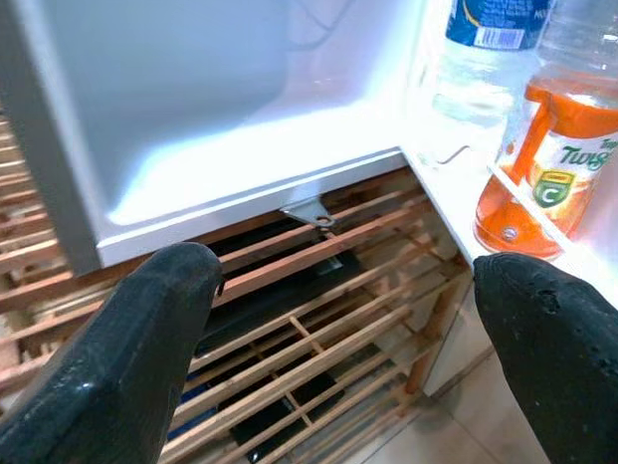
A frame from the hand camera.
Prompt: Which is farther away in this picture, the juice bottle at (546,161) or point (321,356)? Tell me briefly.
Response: Farther: point (321,356)

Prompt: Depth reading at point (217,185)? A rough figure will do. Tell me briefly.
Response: 35 centimetres, roughly.

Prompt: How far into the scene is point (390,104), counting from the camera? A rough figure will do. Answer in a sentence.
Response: Point (390,104) sits about 47 centimetres away.

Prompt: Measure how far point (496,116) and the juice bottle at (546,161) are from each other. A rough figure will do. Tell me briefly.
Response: 9 centimetres or so.

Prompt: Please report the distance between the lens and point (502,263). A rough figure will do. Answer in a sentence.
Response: The depth is 9 centimetres.

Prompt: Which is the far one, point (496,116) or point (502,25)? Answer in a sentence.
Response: It would be point (496,116).

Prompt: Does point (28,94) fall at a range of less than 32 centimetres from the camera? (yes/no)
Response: yes

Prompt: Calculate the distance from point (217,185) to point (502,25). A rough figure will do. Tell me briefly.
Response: Roughly 24 centimetres in a straight line.

